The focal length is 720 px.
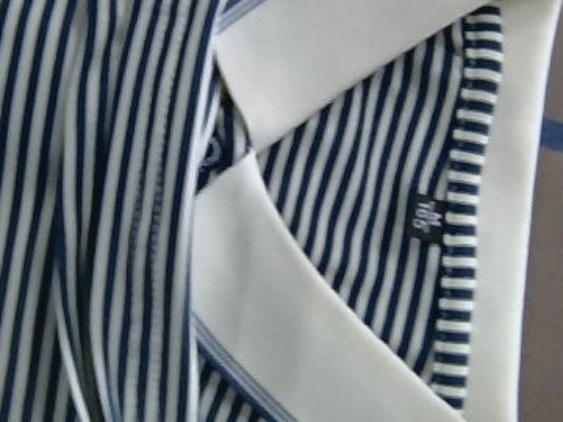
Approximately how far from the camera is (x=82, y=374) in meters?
0.204

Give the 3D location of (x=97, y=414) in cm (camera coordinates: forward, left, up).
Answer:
(20.3, 5.2, -5.8)

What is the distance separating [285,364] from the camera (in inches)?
8.66

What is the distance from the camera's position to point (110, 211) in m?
0.204

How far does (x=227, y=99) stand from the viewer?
8.65 inches

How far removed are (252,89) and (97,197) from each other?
0.057 metres

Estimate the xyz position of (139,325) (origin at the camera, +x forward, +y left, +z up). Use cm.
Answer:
(20.3, 4.0, -3.3)

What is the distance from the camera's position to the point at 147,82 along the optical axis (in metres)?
0.208

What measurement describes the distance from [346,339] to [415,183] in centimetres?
5.5

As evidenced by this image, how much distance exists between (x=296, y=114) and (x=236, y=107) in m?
0.020

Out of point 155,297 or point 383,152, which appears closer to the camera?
point 155,297

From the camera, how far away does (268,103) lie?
0.727 ft

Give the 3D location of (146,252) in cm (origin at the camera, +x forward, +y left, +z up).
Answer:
(20.3, 3.8, -1.2)

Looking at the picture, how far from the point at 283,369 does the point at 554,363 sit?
9.5 centimetres

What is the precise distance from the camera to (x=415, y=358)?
231 mm

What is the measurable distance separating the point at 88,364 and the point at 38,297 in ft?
0.080

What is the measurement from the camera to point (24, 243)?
20.5cm

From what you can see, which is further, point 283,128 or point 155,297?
point 283,128

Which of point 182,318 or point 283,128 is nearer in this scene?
point 182,318

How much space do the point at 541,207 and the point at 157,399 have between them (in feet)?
0.471

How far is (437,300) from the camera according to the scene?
9.19 inches
